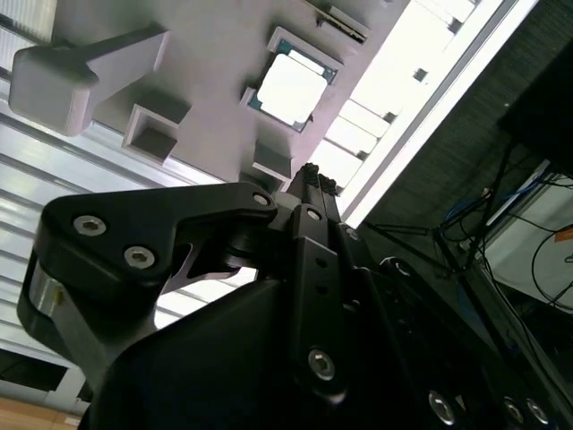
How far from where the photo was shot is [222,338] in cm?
6.8

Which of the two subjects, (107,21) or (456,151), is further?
(456,151)

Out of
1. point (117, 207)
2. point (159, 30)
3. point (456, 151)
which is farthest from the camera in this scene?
point (456, 151)

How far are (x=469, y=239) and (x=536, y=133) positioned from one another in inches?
16.88

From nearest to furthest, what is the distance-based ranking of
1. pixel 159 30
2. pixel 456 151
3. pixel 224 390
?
pixel 224 390 → pixel 159 30 → pixel 456 151

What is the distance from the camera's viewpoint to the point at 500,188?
4.034 ft

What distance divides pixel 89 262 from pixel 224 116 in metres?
0.24

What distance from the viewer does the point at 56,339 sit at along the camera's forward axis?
3.17 inches

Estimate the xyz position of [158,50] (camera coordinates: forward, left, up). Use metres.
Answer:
(0.259, 0.092, 0.119)

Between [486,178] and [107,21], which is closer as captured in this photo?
[107,21]

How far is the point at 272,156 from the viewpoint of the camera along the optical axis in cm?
29.7

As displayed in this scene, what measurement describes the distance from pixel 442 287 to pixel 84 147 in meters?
1.53

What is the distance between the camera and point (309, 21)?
253 millimetres

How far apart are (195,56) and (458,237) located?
50.89 inches

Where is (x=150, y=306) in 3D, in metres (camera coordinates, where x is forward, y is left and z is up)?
(0.074, 0.028, -0.020)

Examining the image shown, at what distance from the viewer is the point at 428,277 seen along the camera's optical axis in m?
1.49

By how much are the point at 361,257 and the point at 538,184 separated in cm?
111.5

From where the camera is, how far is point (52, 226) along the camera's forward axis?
6.9 cm

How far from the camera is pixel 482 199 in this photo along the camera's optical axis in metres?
1.20

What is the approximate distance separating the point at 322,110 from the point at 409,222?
3.852 ft

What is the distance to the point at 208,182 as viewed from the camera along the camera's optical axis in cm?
34.2

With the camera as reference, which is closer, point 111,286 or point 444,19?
point 111,286

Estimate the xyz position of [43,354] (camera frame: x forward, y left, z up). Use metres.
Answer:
(0.472, 0.324, -0.189)
